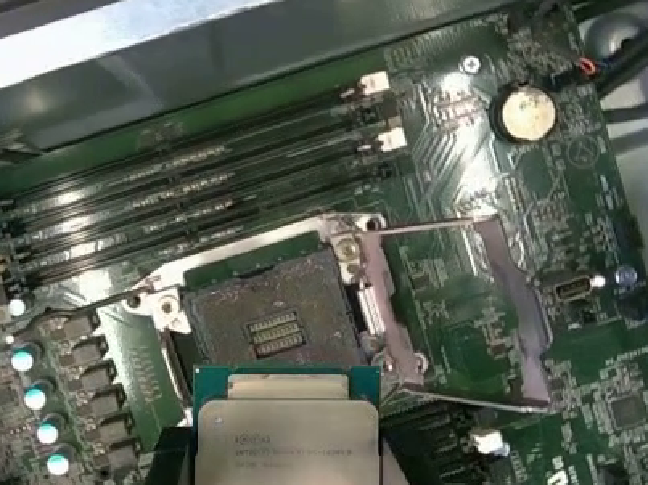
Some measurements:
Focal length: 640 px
- Say which is more distant from the camera: the cpu @ (290,466) or the open socket @ (275,333).
= open socket
- Does the spot at (627,31) sit beyond the 20 cm mark from the camera? Return a boolean.
= True
- How far back from the lens is the spot at (595,126)? Give it in centimetres. Number only.
= 25.4
- I'd like the distance from the camera to the spot at (544,267). Give it in centimetres. Number only.
= 25.7
- depth of the spot at (613,376)
Give it in centimetres. Number only.
= 26.5
- Does the spot at (340,163) sit beyond the 15 cm mark from the camera? Return a boolean.
= True
